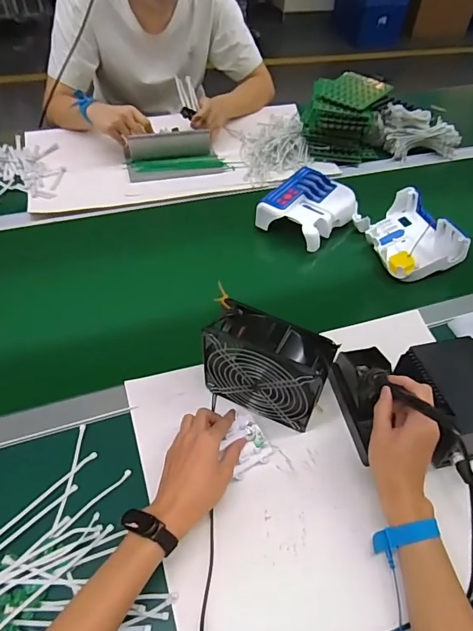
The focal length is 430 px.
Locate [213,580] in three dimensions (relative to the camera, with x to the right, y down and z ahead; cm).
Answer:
(-2.4, 28.3, 45.0)

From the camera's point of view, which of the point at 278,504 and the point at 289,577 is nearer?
the point at 289,577

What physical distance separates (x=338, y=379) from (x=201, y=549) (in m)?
0.28

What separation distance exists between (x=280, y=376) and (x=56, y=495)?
0.30 m

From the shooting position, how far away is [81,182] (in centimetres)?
91.9

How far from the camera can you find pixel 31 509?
496 mm

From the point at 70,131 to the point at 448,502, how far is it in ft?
3.50

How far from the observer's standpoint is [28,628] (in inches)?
16.62

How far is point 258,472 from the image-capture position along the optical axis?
53.0 centimetres

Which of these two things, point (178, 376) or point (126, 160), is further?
point (126, 160)

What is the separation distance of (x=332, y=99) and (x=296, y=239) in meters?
0.38

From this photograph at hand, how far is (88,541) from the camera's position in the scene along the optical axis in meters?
0.47

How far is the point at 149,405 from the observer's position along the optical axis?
587mm

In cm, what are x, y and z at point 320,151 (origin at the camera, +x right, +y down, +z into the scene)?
(19.7, -37.4, 101.6)

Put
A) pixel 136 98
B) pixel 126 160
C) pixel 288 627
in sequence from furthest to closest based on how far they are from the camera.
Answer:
pixel 136 98
pixel 126 160
pixel 288 627

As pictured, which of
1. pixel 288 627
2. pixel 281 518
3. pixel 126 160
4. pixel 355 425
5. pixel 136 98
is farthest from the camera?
pixel 136 98

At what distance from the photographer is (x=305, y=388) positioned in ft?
1.62

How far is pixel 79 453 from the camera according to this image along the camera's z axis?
0.54m

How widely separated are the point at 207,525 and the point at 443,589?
255 millimetres

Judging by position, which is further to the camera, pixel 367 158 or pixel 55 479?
pixel 367 158

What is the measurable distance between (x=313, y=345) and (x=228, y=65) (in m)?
0.96

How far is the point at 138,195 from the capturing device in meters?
0.91

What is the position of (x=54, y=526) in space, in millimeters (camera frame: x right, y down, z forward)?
(-201, 236, 484)
